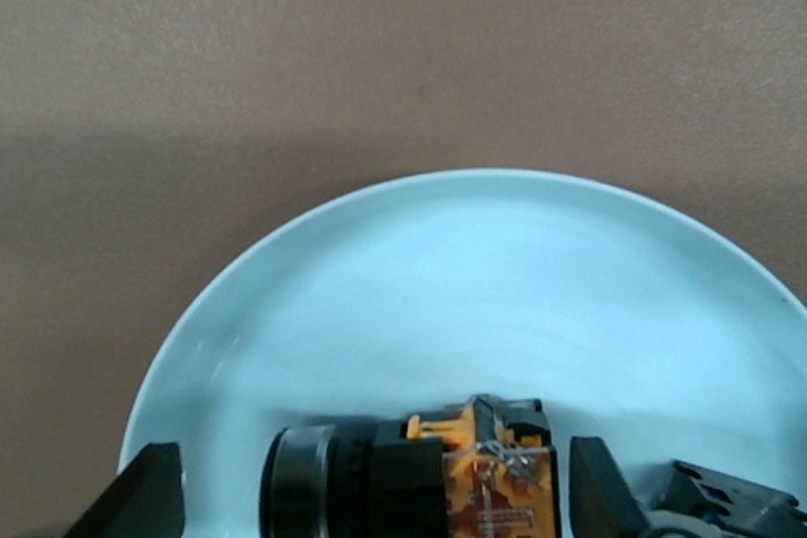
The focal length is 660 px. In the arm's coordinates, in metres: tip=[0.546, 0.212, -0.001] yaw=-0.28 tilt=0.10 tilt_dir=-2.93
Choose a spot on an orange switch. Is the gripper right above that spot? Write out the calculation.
Orange switch: pixel (459, 516)
Where the gripper would land: (380, 453)
Gap right in the picture ≈ 0.020 m
Gap up in the picture ≈ -0.005 m
Picture right, in the arm's axes = (cos(yaw), sin(yaw)) = (cos(-0.28), sin(-0.28)) = (0.961, -0.276)
Picture up, in the arm's axes = (-sin(yaw), cos(yaw)) = (0.276, 0.961)
Move = gap right × picture right + gap up × picture up = 0.020 × (0.961, -0.276) + (-0.005) × (0.276, 0.961) = (0.018, -0.010) m
Goal = tip + move = (0.546, 0.212) + (0.018, -0.010) = (0.564, 0.202) m
Length of the move = √(0.018² + (-0.010)²) = 0.021 m
Lined up (within 0.02 m)? 0.021 ≥ 0.02, so no
